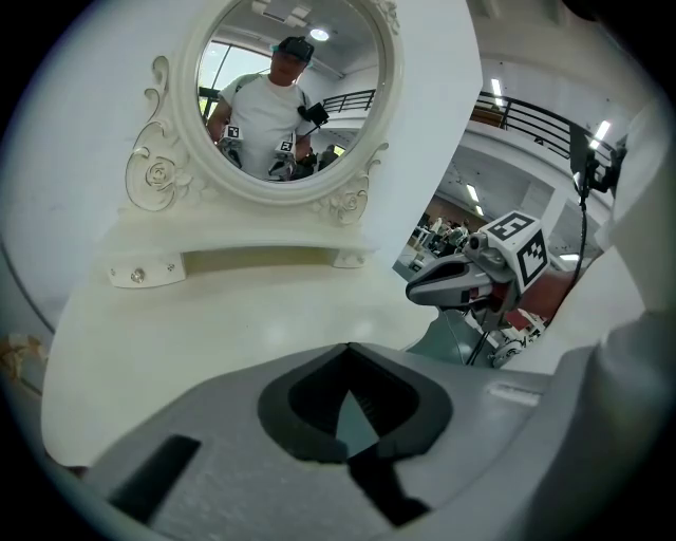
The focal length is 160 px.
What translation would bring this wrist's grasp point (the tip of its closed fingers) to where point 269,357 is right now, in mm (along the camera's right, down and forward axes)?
(-125, 90, 117)

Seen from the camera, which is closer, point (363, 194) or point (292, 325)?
point (292, 325)

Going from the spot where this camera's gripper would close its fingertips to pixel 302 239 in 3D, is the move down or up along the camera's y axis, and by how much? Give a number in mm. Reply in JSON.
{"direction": "up", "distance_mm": 130}

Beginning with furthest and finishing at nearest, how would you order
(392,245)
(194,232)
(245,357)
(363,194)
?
(392,245) → (363,194) → (194,232) → (245,357)

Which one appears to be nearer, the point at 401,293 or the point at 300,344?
the point at 300,344

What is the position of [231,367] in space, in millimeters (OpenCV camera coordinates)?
(-164, 146, 189)

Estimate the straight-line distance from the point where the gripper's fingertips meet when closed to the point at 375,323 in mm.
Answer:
296

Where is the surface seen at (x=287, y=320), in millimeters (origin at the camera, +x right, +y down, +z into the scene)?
(-107, 101, 298)

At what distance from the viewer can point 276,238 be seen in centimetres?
34.7

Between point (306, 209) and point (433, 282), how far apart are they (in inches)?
15.55

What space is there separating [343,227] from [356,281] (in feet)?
0.67

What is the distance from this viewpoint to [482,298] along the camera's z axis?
16.6 cm

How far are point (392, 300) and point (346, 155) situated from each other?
1.558ft

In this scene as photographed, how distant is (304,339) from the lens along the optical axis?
0.916ft

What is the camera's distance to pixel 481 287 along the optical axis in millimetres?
159

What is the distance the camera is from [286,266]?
16.83 inches

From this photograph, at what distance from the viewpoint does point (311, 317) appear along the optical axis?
1.072 feet

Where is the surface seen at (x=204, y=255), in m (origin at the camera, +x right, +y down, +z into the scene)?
(-0.343, -0.036, 0.325)

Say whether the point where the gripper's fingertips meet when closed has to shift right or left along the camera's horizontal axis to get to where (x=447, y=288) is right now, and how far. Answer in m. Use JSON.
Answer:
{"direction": "right", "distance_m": 0.119}

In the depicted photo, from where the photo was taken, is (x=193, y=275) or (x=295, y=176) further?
(x=295, y=176)

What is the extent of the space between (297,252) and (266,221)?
0.14m

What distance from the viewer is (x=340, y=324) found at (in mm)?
341

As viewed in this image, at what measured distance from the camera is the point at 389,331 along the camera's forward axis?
0.38 metres

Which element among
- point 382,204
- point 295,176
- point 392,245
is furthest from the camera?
point 392,245

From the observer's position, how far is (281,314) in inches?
11.95

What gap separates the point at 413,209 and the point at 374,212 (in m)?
0.36

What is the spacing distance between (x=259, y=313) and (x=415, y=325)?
1.362ft
